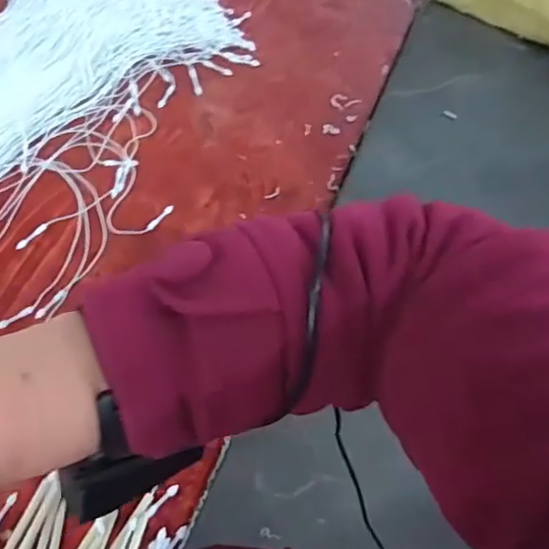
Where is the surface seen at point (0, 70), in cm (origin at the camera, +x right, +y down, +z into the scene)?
(-27.0, -20.3, 51.9)

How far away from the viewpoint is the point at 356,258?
0.26m

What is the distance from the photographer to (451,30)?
63.48 inches

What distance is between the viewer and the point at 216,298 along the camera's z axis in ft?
0.74

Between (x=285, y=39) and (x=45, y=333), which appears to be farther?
(x=285, y=39)

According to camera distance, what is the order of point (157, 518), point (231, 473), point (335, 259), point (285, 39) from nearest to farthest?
point (335, 259), point (157, 518), point (285, 39), point (231, 473)

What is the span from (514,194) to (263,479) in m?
0.95

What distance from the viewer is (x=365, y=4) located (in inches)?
26.62

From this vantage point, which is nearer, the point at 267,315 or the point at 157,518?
the point at 267,315

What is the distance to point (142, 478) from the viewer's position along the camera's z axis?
271 mm

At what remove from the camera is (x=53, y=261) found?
1.508 feet

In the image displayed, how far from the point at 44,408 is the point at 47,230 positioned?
11.43 inches

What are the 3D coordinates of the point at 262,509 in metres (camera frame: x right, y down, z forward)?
(-0.031, 0.404, 1.025)

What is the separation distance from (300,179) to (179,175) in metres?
0.11

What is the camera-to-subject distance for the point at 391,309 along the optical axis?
10.06 inches

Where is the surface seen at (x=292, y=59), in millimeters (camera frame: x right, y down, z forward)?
(13, -225, 617)

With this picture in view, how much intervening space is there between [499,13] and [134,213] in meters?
1.57

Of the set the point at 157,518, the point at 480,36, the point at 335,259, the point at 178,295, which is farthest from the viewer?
the point at 480,36

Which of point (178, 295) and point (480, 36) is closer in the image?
point (178, 295)

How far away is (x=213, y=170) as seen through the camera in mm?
537

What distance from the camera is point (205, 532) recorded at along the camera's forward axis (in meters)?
0.99

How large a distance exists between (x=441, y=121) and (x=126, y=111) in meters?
1.21

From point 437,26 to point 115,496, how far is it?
160.2cm
